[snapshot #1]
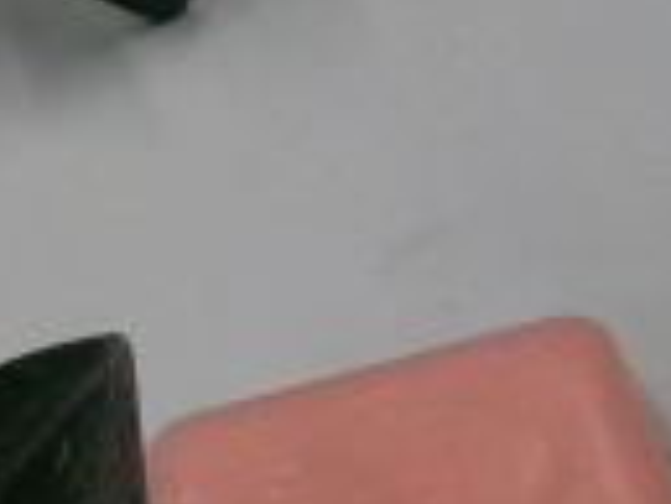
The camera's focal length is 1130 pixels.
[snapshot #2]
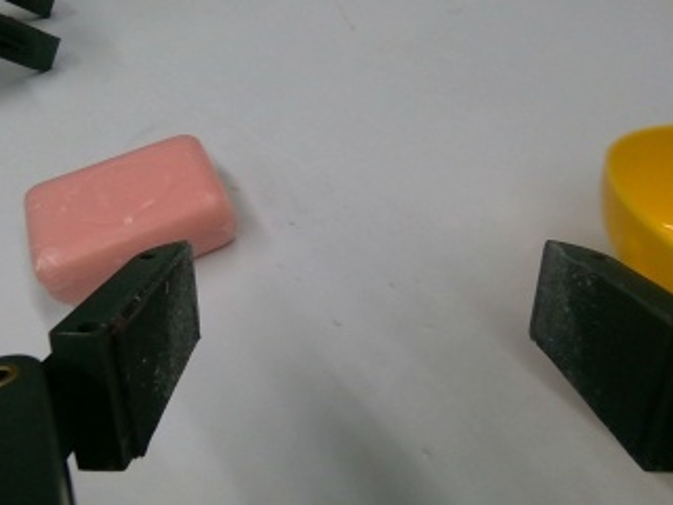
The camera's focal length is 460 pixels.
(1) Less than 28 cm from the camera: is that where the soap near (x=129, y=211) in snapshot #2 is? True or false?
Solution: true
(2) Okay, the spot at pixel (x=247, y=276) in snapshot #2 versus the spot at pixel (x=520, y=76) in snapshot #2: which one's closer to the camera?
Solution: That's the spot at pixel (x=247, y=276) in snapshot #2.
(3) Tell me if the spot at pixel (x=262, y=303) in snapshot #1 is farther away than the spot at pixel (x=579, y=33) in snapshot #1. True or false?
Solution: false
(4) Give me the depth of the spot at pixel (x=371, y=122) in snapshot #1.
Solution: Its depth is about 25.8 cm.
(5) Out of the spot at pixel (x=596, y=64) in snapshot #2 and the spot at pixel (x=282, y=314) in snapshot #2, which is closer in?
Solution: The spot at pixel (x=282, y=314) in snapshot #2 is the nearer one.
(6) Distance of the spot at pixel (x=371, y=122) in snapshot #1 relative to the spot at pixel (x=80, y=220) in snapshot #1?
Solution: Roughly 6.6 cm.
